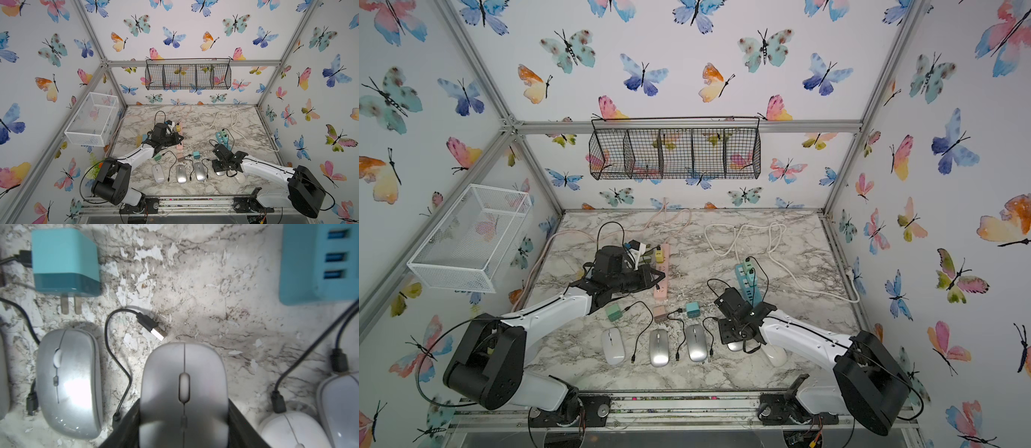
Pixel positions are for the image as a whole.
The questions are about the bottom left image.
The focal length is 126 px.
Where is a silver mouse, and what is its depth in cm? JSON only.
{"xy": [68, 378], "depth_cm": 10.9}
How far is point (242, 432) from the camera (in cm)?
6.6
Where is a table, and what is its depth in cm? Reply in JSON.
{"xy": [214, 292], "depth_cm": 11.5}
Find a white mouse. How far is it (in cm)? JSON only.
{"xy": [291, 430], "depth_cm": 10.8}
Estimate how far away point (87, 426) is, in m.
0.12
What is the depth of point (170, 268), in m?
0.12
